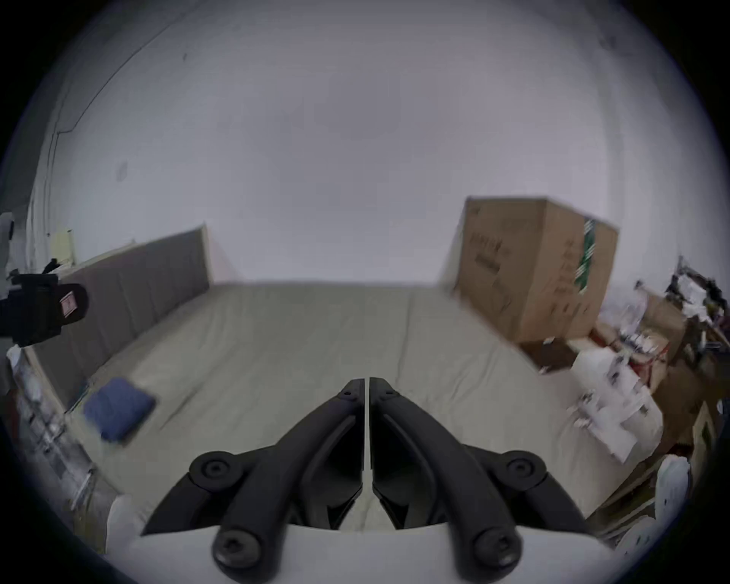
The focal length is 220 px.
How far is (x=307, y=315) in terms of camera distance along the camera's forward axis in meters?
0.80

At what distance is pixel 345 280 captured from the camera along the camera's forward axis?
1.19 m

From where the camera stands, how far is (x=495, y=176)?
94.9cm

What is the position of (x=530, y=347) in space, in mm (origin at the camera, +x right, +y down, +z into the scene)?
(585, 194, 602)

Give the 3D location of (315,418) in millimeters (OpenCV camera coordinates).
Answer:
(-18, 46, 69)

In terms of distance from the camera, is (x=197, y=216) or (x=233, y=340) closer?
(x=233, y=340)

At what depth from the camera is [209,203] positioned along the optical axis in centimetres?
100.9

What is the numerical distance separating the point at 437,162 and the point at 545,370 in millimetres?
1037

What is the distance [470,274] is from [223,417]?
1112 millimetres

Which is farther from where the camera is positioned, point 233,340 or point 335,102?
point 335,102

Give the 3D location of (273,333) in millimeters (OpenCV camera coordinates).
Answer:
(-304, 138, 673)

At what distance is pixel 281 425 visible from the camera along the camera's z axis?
36.1cm

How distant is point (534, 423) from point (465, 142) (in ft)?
4.06

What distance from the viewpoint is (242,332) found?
2.179 ft

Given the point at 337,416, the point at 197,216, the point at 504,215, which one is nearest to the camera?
the point at 337,416

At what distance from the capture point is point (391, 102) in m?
0.82

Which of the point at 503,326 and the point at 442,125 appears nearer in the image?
the point at 503,326

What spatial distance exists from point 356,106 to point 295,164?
439 mm

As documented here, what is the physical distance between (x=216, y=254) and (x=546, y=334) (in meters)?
1.73

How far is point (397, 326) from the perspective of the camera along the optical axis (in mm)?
747

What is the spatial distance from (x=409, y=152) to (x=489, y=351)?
97.0cm

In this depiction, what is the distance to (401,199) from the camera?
102.9 cm

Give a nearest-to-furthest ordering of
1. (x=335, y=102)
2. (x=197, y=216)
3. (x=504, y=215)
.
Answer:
(x=504, y=215) < (x=335, y=102) < (x=197, y=216)
